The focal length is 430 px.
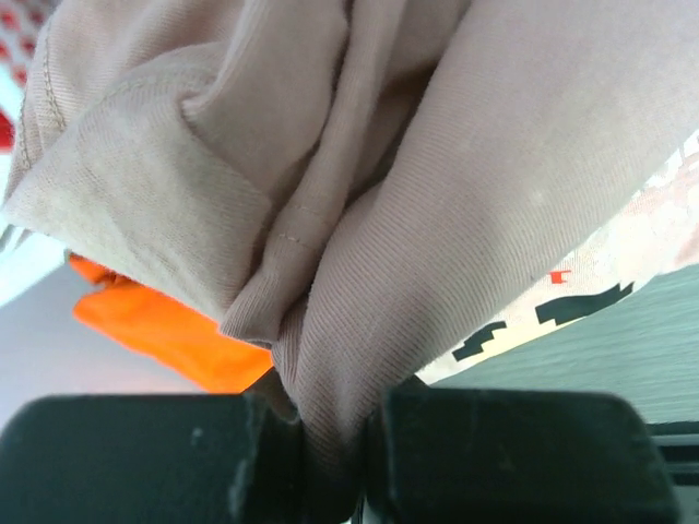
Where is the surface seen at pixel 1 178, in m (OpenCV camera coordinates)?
(-0.197, -0.049, 0.239)

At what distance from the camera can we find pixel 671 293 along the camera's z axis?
215mm

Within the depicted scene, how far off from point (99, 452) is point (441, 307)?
0.193ft

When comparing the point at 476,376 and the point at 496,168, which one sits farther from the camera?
the point at 476,376

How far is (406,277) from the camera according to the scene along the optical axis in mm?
78

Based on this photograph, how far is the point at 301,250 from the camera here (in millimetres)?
92

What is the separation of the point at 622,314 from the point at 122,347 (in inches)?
15.98

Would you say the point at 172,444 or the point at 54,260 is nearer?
the point at 172,444

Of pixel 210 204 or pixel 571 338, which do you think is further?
pixel 571 338

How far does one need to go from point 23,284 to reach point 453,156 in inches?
9.02

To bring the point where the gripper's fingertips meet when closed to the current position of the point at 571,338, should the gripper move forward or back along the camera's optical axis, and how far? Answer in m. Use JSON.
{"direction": "forward", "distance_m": 0.103}

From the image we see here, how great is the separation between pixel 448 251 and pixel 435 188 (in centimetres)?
1.2

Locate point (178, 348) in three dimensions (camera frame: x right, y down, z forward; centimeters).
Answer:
(-13.5, 6.6, 33.6)

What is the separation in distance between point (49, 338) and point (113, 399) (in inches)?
15.99

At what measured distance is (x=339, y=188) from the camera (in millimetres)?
95

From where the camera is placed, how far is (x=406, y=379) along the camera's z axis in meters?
0.08

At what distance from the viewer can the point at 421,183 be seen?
0.269 ft

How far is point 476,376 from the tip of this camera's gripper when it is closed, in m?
0.18

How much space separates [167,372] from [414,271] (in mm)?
411

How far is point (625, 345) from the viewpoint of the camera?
243 millimetres

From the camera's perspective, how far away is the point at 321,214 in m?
0.09

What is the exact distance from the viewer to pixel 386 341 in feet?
0.25

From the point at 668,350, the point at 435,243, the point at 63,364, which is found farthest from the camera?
the point at 63,364

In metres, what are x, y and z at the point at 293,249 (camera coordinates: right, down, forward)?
(-0.012, -0.003, 0.092)

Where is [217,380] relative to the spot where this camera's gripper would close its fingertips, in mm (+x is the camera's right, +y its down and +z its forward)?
(-105, 77, 201)

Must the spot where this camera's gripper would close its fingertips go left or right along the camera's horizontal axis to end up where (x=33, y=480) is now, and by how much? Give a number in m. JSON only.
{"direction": "left", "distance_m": 0.019}

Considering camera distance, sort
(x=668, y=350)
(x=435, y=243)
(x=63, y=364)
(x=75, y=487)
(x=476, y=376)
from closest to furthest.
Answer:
(x=75, y=487), (x=435, y=243), (x=668, y=350), (x=476, y=376), (x=63, y=364)
